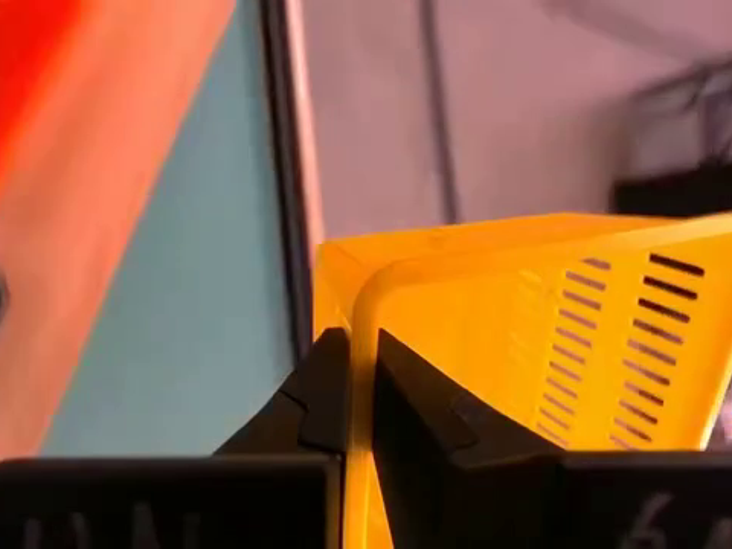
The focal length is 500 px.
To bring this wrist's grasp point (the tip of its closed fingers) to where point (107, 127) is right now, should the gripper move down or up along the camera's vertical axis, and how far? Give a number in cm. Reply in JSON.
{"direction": "up", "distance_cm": 8.5}

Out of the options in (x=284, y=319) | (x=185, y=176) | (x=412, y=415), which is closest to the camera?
(x=412, y=415)

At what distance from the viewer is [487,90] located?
1.880m

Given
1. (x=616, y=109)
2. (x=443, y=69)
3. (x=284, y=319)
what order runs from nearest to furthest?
(x=284, y=319) → (x=443, y=69) → (x=616, y=109)

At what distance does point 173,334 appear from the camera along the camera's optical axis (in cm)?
36.1

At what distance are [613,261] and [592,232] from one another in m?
0.051

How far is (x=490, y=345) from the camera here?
168 mm

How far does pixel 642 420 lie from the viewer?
0.155 m

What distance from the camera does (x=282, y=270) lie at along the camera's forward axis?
41.9cm

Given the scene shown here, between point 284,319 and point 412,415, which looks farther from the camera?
point 284,319

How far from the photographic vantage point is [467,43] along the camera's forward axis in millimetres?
1817

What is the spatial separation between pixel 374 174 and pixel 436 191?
0.267m

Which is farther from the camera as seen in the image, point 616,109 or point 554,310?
point 616,109

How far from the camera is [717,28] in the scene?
119.87 inches

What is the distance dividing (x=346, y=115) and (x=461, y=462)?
4.501ft

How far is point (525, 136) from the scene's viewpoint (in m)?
2.003

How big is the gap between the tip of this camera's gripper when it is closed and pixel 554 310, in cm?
8.3

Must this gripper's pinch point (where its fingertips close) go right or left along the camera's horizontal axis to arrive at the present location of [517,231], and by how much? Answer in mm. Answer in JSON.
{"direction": "right", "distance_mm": 36}

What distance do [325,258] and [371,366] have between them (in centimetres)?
4.0

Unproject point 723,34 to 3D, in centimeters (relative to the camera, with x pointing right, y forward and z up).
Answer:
(210.1, 308.5, 141.9)

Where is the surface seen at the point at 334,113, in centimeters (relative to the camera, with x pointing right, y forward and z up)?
(-8.6, 132.3, 43.3)

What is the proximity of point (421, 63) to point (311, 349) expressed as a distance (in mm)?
1640

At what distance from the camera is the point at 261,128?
414 millimetres

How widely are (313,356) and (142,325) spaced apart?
303 millimetres

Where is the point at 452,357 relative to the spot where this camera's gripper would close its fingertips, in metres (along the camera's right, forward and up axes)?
(0.028, 0.055, -0.010)

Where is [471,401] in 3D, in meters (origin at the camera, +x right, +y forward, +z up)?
(0.015, 0.073, -0.018)

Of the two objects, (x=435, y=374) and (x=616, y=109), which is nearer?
(x=435, y=374)
